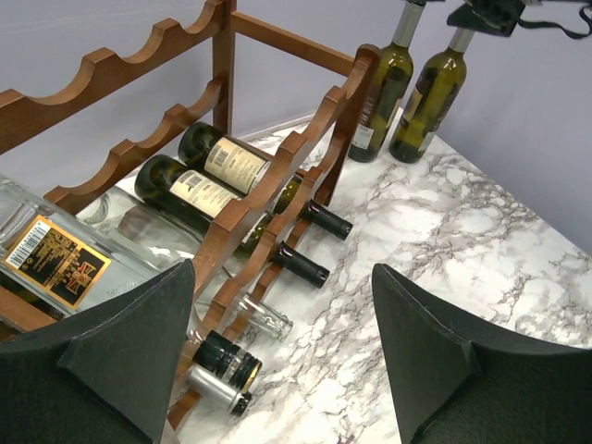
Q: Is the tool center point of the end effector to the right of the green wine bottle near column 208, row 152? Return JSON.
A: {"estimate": true}
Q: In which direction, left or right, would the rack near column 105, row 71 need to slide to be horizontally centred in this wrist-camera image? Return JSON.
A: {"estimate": "right"}
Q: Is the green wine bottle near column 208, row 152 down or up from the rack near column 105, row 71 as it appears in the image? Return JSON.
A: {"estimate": "down"}
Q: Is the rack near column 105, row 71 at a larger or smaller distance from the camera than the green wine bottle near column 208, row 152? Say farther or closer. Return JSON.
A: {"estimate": "closer"}
